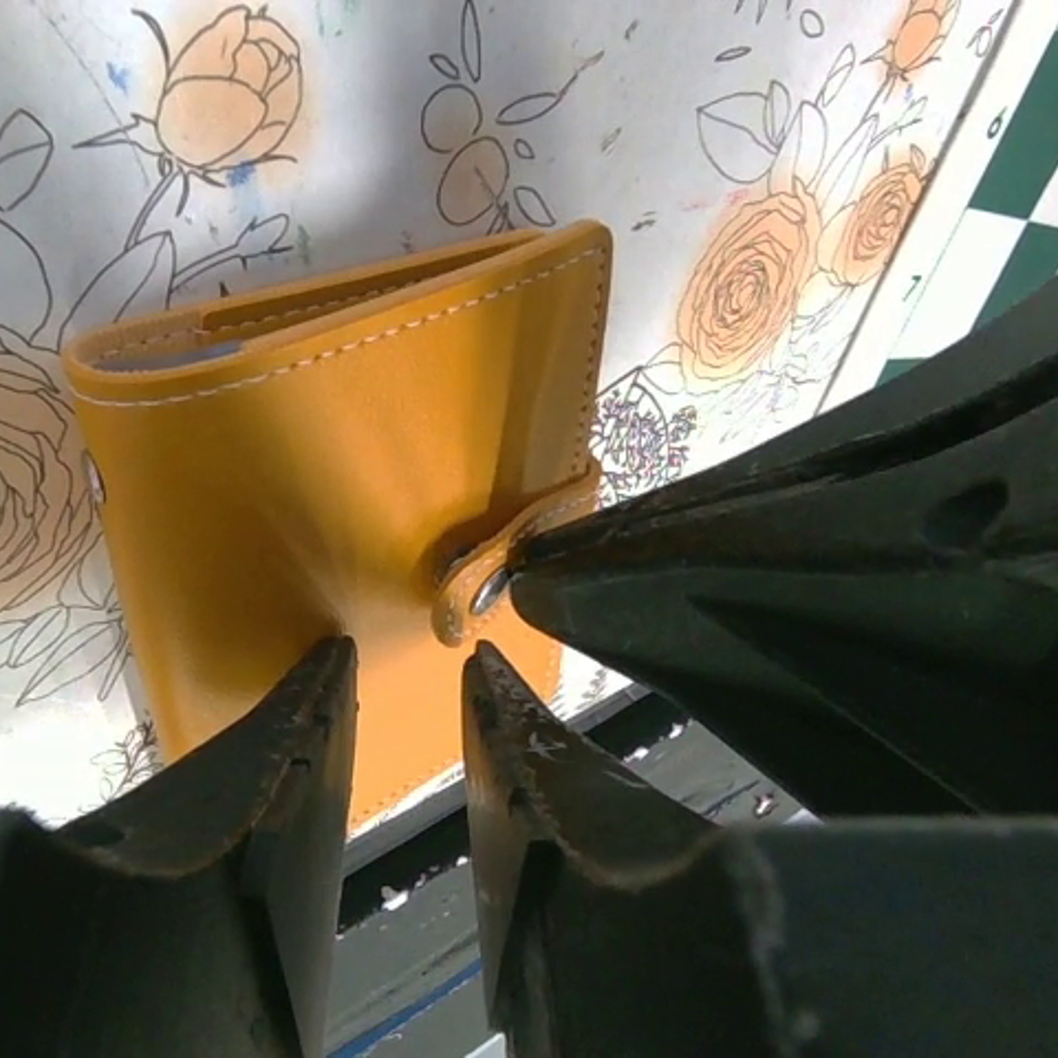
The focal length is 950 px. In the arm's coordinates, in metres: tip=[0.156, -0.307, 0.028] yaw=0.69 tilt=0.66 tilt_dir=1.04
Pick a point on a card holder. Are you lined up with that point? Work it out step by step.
Card holder: pixel (336, 419)
Where the gripper would land if lowered vertically: (390, 648)
Offset right in the image ~ -0.009 m
Offset up in the image ~ 0.045 m
Image right, in the arm's axes = (cos(yaw), sin(yaw)) = (cos(0.69), sin(0.69)) = (0.771, 0.637)
Image up, in the arm's axes = (-sin(yaw), cos(yaw)) = (-0.637, 0.771)
Move = offset right * image right + offset up * image up = -0.009 * (0.771, 0.637) + 0.045 * (-0.637, 0.771) = (-0.036, 0.029) m
New position = tip + move = (0.156, -0.307) + (-0.036, 0.029) = (0.120, -0.278) m
Length of the move = sqrt((-0.036)**2 + 0.029**2) = 0.046 m
Lined up (within 0.02 m)? 0.046 >= 0.02, so no
